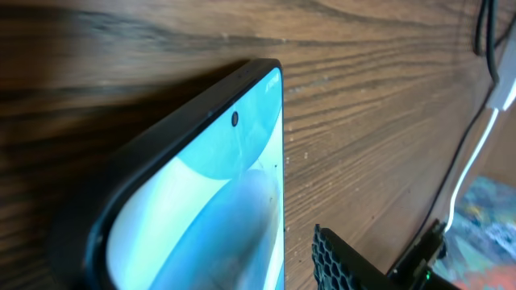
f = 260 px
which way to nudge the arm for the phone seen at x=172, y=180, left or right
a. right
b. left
b.
